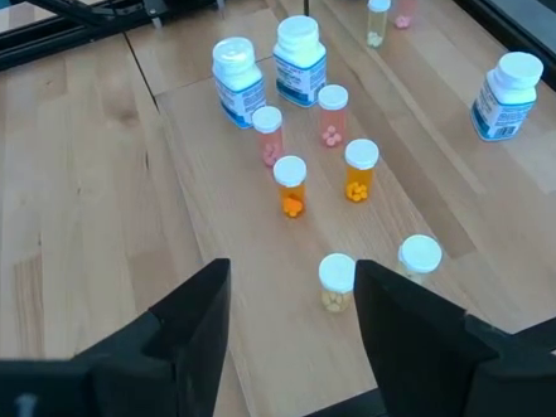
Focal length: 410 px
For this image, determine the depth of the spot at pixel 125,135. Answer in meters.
0.524 m.

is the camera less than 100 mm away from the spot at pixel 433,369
Yes.

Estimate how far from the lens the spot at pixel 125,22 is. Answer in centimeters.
64.3 cm.

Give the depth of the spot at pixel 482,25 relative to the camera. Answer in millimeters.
568 mm.

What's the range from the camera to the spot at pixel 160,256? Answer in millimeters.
423 mm.

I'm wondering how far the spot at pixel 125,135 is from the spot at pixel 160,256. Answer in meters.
0.195 m.

